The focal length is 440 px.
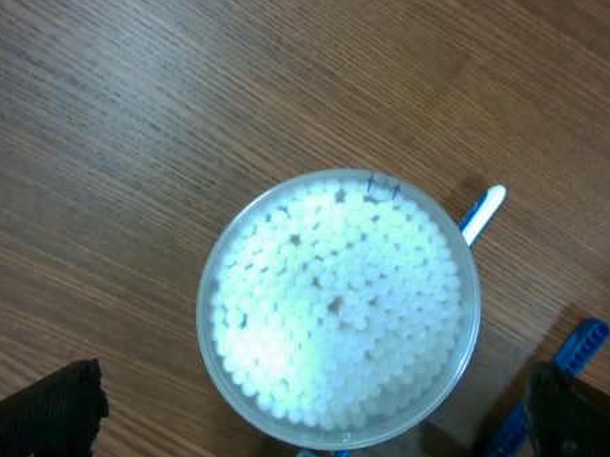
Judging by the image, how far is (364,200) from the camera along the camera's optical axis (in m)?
0.123

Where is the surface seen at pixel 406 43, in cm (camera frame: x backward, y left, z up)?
(-19.9, -4.7, 8.5)

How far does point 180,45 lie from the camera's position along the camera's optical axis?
7.49 inches

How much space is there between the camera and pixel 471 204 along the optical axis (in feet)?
0.686

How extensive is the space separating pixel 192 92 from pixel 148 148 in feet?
0.102

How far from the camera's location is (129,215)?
0.194 metres

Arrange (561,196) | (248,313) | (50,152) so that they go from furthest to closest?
(561,196), (50,152), (248,313)

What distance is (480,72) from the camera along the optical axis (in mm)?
204

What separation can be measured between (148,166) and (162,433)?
0.123m

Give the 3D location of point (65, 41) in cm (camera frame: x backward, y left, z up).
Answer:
(-18.6, 10.1, 7.9)

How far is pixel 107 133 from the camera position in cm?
19.1

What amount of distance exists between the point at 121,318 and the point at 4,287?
0.050 metres

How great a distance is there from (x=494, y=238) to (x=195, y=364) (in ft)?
0.506

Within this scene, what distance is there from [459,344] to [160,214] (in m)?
0.134

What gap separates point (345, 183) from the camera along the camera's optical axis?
121 millimetres

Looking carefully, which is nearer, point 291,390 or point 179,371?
point 291,390

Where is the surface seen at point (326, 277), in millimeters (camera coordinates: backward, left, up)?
(-125, -6, -14)

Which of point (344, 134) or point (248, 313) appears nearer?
point (248, 313)

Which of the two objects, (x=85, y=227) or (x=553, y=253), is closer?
(x=85, y=227)

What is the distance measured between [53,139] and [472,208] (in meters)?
0.187

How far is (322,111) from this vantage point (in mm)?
199

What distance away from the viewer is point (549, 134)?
21.0cm

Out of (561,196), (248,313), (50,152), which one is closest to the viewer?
(248,313)
